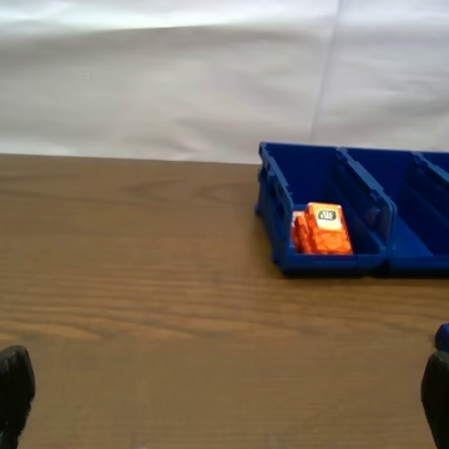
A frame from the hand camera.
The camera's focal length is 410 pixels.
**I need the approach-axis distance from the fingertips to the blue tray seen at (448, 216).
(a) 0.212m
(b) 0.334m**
b

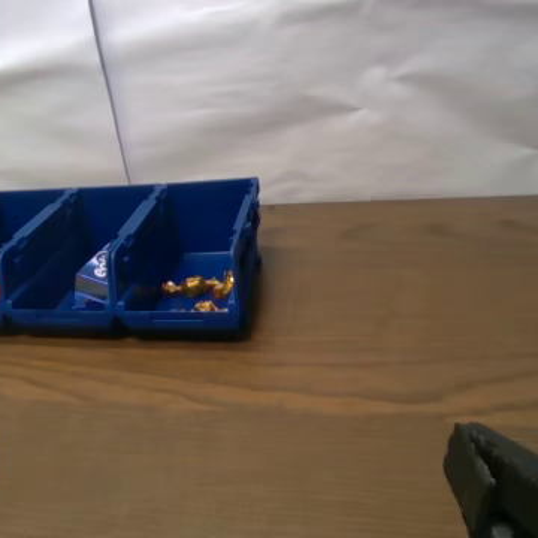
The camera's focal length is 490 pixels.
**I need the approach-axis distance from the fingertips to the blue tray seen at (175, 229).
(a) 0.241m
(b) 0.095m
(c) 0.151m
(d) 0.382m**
d

